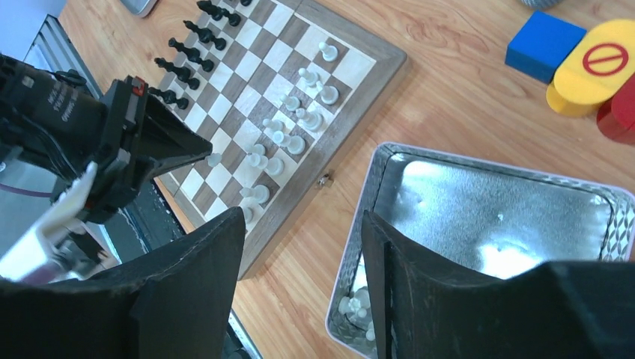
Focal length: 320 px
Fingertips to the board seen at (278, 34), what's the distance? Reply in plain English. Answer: From the fingertips, the distance to the board seen at (278, 34) comes to 281 mm.
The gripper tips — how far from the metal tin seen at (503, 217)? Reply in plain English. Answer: Distance from the claw tips to the metal tin seen at (503, 217) is estimated at 195 mm.
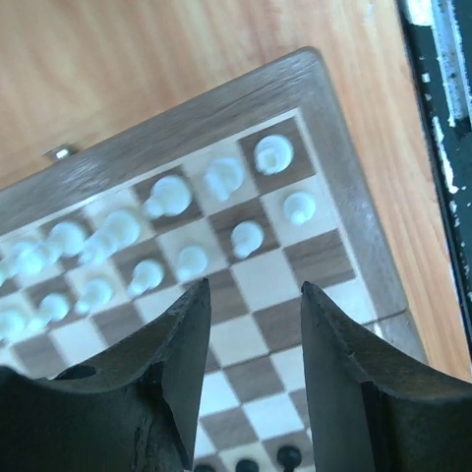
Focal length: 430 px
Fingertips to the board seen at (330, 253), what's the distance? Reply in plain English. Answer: From the fingertips, the distance to the board seen at (330, 253) comes to 84 mm.
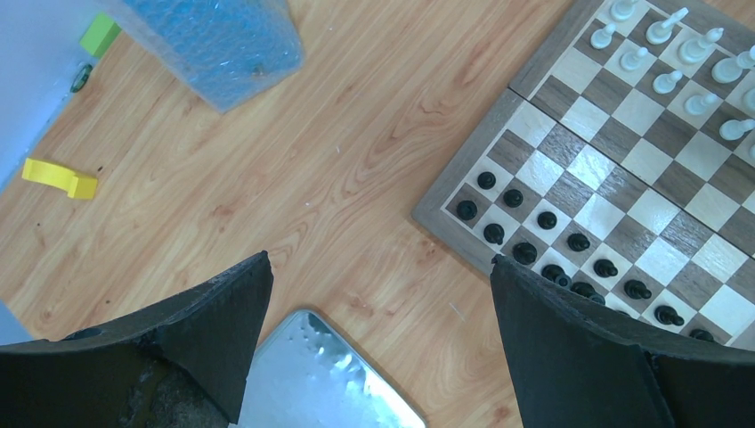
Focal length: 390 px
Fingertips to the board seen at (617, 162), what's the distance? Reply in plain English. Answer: From the fingertips, the distance to the board seen at (617, 162) comes to 271 mm.
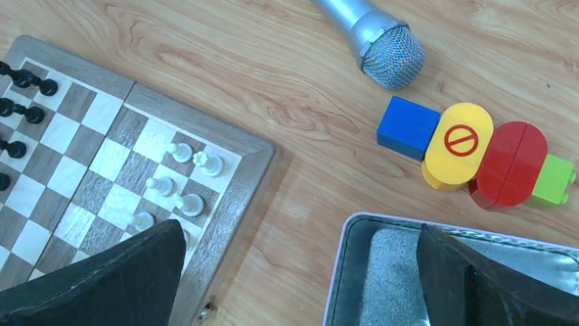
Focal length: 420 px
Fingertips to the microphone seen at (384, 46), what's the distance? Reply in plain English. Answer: From the fingertips, the distance to the microphone seen at (384, 46) comes to 208 mm.
